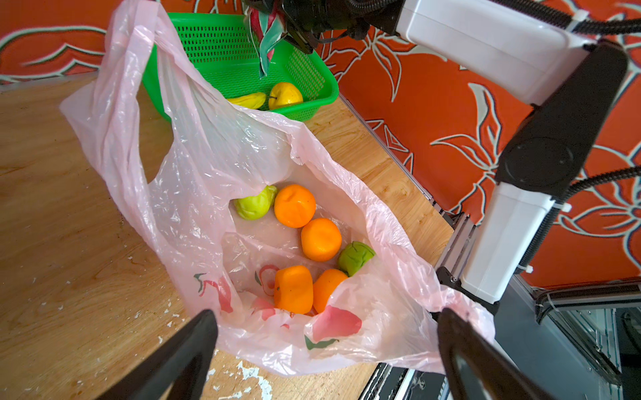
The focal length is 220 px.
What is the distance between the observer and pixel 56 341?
0.27 meters

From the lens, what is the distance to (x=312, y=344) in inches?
7.60

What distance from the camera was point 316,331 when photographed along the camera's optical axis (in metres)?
0.22

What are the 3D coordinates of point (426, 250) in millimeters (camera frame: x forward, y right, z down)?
(555, 255, 131)

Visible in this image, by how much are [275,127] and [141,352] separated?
12.72 inches

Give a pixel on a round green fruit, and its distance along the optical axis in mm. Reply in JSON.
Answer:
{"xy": [356, 255], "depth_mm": 401}

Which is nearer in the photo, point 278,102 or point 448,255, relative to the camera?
point 278,102

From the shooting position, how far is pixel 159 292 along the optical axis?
1.054 feet

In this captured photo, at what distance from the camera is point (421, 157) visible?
0.69m

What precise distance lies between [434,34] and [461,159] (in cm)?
43.8

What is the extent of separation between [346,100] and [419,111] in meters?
0.24

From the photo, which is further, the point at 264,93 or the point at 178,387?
the point at 264,93

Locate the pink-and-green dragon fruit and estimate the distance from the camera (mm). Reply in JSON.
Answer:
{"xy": [267, 27], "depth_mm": 379}

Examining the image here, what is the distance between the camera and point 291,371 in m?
0.17

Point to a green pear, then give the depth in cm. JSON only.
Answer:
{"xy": [254, 204], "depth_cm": 38.5}

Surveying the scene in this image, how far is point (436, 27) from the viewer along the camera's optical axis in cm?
26.6

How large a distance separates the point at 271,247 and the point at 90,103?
0.32 m

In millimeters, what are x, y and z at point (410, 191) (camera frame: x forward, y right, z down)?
(628, 242, -8)

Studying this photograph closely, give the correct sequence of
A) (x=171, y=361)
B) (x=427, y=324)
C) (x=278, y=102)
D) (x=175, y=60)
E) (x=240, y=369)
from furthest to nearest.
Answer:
(x=278, y=102), (x=240, y=369), (x=427, y=324), (x=175, y=60), (x=171, y=361)

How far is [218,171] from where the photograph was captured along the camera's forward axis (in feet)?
0.93

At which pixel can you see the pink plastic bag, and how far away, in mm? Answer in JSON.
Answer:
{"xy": [214, 145], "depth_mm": 272}
